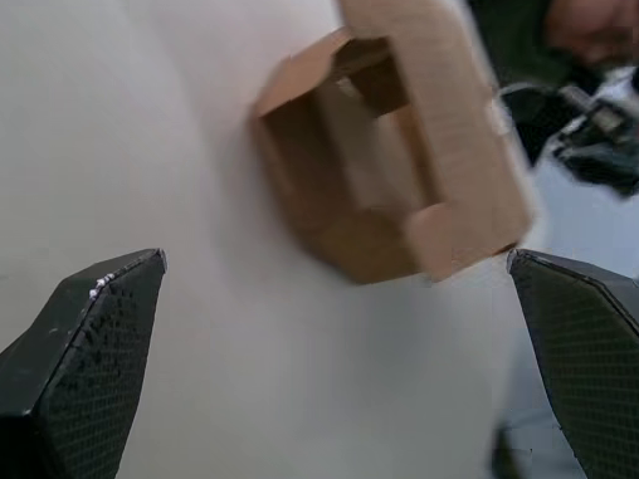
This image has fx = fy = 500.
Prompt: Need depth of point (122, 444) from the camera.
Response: Approximately 75 millimeters

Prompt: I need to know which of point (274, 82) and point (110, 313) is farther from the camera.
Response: Point (274, 82)

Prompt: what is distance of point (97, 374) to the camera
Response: Approximately 66 millimeters

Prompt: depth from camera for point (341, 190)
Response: Approximately 226 millimeters

